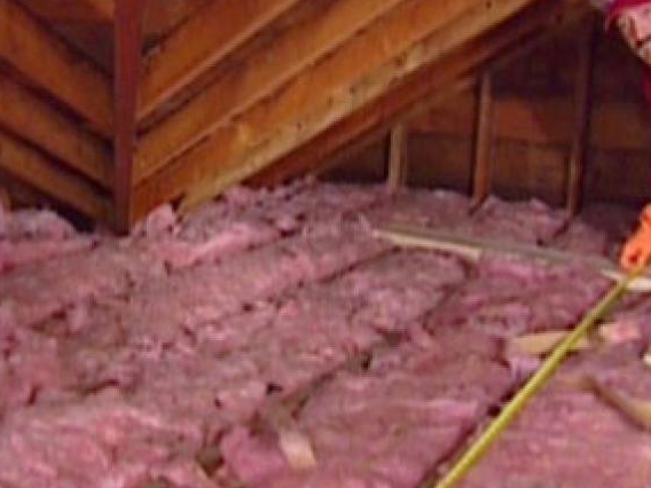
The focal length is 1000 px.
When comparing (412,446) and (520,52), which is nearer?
(412,446)

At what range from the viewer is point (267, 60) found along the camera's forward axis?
9.50 ft

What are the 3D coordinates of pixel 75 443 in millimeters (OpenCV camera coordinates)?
(-482, 386, 1911)

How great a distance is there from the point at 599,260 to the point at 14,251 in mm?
1821

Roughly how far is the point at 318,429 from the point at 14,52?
1.26 meters

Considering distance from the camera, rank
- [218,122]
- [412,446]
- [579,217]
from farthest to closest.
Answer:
[579,217] > [218,122] > [412,446]

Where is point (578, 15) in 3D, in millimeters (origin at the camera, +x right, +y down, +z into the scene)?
(896, -803, 3613)

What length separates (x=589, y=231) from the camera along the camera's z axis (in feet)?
11.6

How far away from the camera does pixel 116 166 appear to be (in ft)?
10.4

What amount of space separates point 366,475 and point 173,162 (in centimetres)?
179

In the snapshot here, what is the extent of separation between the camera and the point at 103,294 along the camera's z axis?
9.41 feet

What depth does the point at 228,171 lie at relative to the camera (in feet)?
11.7

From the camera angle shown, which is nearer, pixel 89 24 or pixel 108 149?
pixel 89 24

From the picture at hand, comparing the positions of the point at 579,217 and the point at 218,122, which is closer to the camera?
the point at 218,122

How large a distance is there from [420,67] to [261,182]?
0.98m

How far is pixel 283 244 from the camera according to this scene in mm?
3318

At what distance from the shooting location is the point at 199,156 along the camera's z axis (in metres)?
3.32

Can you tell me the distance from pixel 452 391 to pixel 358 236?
133cm

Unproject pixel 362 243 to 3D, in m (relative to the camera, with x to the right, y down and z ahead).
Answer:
(0.13, 0.00, 3.41)

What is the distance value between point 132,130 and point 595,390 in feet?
4.99

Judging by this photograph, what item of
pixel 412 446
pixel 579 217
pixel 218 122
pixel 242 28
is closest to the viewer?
pixel 412 446

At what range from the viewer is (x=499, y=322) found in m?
2.65

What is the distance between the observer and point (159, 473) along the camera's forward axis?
1.85 m
